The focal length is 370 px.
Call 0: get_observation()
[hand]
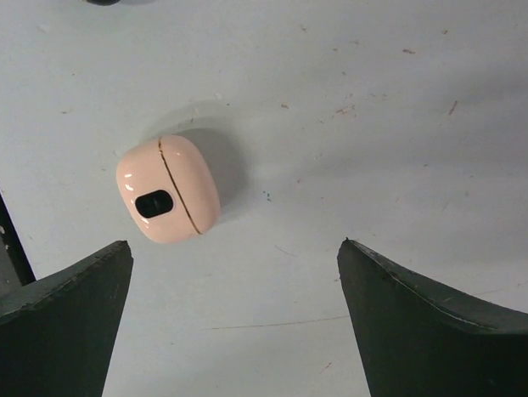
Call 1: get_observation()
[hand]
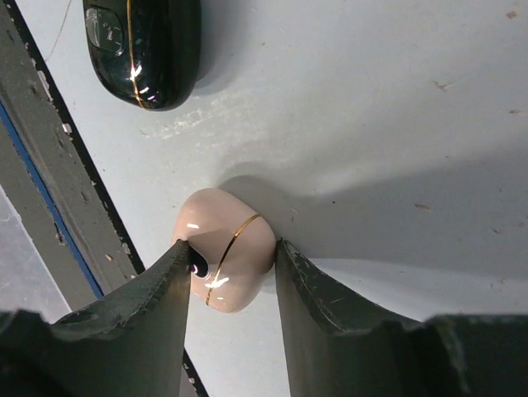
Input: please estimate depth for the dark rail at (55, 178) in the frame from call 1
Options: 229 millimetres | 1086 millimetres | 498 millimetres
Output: 229 millimetres
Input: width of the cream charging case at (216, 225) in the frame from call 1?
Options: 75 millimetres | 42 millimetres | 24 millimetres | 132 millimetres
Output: 42 millimetres
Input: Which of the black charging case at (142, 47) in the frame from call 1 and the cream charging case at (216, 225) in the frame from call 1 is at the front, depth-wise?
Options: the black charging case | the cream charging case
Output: the black charging case
